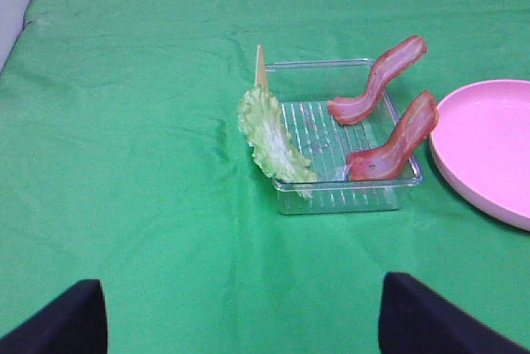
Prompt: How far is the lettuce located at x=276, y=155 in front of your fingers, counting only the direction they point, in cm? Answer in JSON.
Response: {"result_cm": 30.4}

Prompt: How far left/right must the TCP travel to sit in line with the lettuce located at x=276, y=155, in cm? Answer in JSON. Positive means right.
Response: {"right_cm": 3.8}

